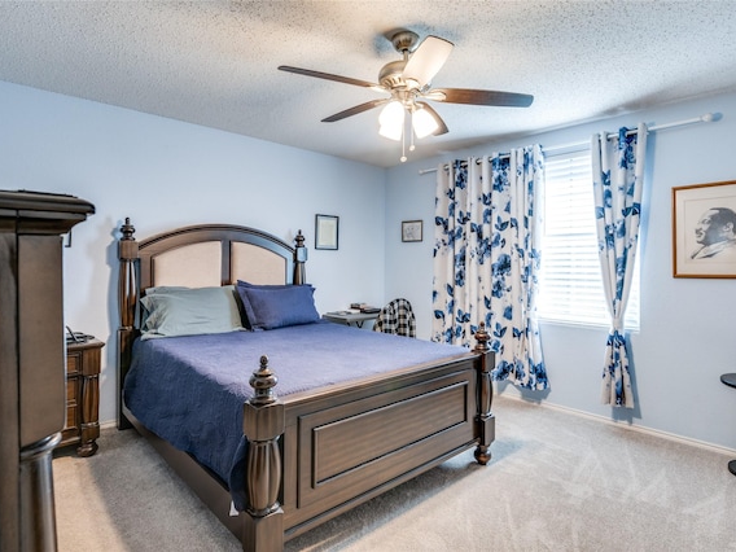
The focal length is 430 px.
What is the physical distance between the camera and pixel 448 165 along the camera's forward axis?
4.51m

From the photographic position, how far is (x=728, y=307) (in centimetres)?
288

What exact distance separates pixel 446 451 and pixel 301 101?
8.65ft

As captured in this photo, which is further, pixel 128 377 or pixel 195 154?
pixel 195 154

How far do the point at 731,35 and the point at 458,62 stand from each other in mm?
1431

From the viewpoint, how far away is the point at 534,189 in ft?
12.5

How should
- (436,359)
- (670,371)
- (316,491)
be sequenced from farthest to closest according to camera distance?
(670,371)
(436,359)
(316,491)

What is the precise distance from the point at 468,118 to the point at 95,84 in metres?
2.75

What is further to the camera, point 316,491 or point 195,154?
point 195,154

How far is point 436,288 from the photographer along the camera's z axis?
15.1 feet

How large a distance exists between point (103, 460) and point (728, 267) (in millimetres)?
4363

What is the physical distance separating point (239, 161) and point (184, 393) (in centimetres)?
248

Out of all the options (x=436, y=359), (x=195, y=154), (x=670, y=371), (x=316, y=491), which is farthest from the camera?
(x=195, y=154)

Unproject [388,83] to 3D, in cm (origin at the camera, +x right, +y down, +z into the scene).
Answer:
(11, -103, 230)

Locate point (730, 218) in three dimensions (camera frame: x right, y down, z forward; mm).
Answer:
(2483, -395, 2854)

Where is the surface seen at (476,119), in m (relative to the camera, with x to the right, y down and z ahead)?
(0.91, -1.30, 3.57)

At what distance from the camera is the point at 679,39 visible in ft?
7.41

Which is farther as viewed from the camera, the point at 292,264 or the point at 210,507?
the point at 292,264

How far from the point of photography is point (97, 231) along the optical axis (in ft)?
11.2

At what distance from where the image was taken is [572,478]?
2.55m

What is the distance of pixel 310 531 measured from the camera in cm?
209

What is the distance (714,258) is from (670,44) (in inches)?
59.3

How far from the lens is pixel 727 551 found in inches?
73.8
